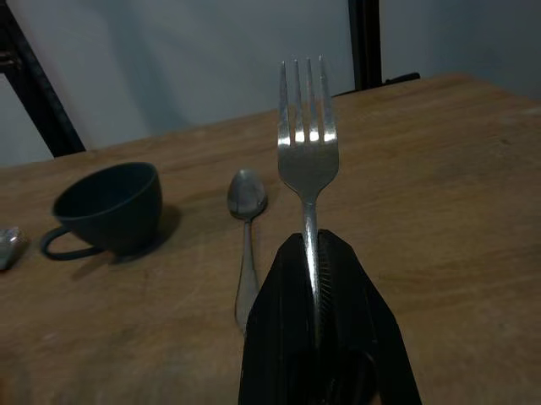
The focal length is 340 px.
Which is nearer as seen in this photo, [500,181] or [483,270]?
[483,270]

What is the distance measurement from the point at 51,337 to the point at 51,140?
0.89 meters

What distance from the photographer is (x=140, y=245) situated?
0.32m

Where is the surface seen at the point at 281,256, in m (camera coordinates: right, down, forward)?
(0.003, 0.015, 0.089)

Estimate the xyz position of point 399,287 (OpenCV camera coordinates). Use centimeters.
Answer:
(8.8, 6.2, 23.1)

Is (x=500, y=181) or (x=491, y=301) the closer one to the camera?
(x=491, y=301)

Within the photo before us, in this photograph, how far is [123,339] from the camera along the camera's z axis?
0.24 m

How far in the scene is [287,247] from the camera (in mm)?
92

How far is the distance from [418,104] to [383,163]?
0.18m

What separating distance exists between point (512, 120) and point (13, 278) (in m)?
0.56

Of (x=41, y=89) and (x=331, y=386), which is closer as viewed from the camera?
(x=331, y=386)

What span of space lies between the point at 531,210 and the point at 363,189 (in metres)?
0.14

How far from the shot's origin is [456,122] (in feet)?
1.36

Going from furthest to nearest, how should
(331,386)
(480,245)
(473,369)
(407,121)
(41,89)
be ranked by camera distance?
(41,89) → (407,121) → (480,245) → (473,369) → (331,386)

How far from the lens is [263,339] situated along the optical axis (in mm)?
67

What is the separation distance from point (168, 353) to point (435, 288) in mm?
184

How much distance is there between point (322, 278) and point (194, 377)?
0.16 metres

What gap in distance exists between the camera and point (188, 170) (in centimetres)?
45.6

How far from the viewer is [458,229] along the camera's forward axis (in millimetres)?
264

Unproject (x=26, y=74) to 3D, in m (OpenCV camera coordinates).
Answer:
(-0.636, -0.320, 0.884)

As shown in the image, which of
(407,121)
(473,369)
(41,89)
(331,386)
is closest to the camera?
(331,386)

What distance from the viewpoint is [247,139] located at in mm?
501

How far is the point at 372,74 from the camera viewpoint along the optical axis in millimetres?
923
